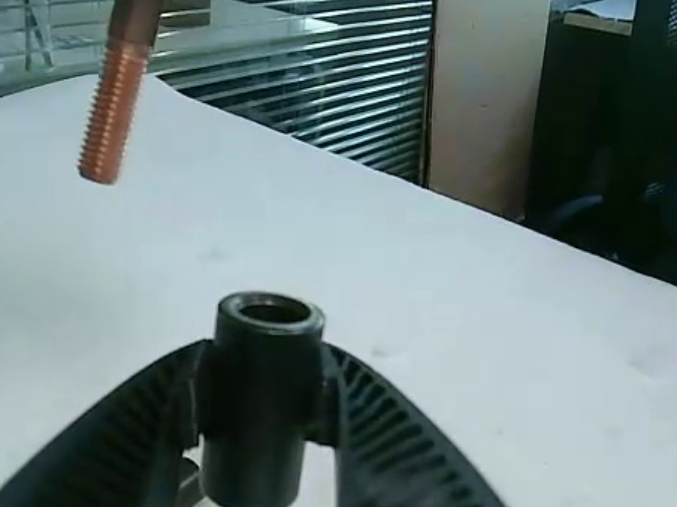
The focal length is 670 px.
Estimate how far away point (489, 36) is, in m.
1.46
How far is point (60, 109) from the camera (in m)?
0.65
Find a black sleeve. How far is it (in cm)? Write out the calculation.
Position in the image: (262, 397)
Endpoints: (200, 388), (316, 418)
Size in pixels = √((316 - 200)² + (418 - 388)²) = 120 px
Actual size ≈ 2.2 cm
Depth = focal length × actual size / size in pixels = 670 × 2.2 / 120 = 12.3 cm
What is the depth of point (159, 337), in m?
0.35
